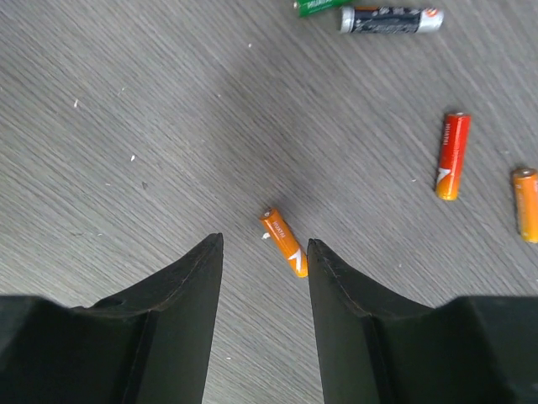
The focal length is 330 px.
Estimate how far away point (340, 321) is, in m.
0.079
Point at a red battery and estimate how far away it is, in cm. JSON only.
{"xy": [450, 156], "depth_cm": 15.9}
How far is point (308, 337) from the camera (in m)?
0.213
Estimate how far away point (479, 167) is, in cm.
17.1
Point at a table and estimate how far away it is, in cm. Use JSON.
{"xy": [126, 126], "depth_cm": 15.7}
